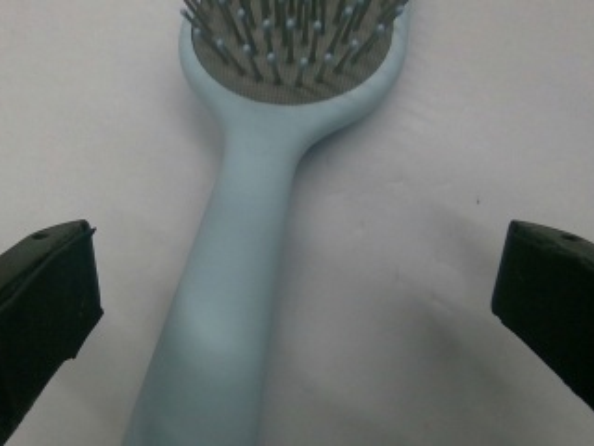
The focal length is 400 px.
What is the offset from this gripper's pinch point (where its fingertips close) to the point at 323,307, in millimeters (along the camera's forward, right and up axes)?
(4, 9, -18)

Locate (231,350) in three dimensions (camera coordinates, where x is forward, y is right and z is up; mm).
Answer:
(90, -15, -29)

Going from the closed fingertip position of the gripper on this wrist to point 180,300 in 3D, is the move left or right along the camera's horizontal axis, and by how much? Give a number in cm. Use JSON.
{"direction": "left", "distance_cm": 2.7}

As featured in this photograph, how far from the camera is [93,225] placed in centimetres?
12.2

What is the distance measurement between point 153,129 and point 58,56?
0.053 m

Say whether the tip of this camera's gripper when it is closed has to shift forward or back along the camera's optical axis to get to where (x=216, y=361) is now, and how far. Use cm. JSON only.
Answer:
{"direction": "back", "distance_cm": 2.4}

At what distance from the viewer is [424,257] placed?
0.402 feet

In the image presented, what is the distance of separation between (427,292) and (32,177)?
0.131 metres

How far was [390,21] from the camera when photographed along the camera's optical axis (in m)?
0.117

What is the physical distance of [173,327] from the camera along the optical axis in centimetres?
9.3

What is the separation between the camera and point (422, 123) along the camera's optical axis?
0.139 m

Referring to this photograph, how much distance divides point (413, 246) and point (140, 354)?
8.5 cm

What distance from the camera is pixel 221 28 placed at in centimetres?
11.5

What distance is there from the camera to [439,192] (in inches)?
5.12

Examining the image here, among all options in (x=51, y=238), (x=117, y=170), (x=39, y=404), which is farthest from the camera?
(x=117, y=170)

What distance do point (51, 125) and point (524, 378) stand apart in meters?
0.167

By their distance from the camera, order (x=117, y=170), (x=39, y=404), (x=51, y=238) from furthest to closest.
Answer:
1. (x=117, y=170)
2. (x=39, y=404)
3. (x=51, y=238)

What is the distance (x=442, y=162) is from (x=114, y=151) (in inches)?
4.27

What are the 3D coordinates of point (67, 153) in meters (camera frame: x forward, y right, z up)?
(0.131, -0.078, 0.024)

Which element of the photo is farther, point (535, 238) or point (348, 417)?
point (348, 417)

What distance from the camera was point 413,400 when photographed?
0.357 feet

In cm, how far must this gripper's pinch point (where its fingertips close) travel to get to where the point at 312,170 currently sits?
3.1

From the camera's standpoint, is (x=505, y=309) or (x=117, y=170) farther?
(x=117, y=170)

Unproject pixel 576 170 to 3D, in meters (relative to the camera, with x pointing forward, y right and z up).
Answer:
(0.134, 0.087, 0.017)

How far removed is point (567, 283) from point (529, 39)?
0.377 ft

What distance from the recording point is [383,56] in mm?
120

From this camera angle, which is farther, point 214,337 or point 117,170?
point 117,170
